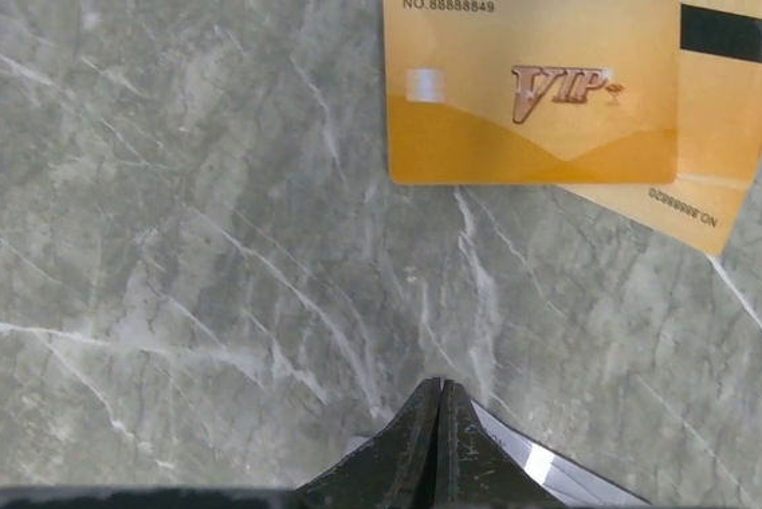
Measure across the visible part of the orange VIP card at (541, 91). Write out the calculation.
Physical size ~ 8.5 cm
Edges: (387, 91), (676, 91)
Size in the image = 676 - 387 = 289 px
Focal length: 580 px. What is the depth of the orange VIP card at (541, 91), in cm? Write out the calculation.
Depth = focal length * physical size / size in the image = 580 * 8.5 / 289 = 17.1 cm
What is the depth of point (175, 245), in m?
0.15
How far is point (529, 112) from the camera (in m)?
0.16
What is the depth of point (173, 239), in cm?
15.4
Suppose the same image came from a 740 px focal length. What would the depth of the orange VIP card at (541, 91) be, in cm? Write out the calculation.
Depth = focal length * physical size / size in the image = 740 * 8.5 / 289 = 21.8 cm
